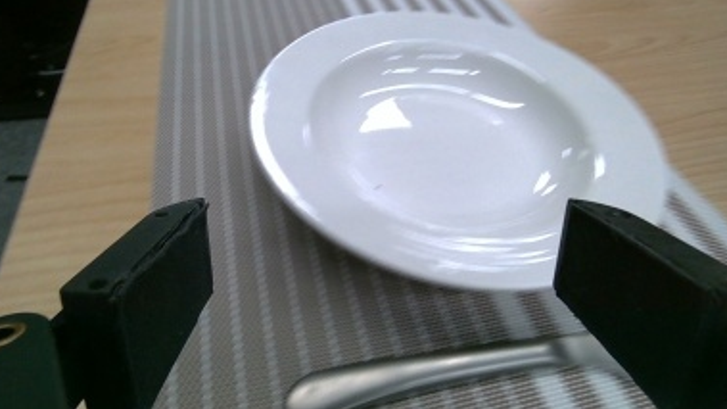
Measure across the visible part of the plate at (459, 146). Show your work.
True size ≈ 20.0 cm
Edge pixels: (251, 99), (662, 202)
Apparent size = √((662 − 251)² + (202 − 99)²) = 424 px
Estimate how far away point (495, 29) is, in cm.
28.0
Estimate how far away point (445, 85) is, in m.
0.274
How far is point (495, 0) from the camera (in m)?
0.388
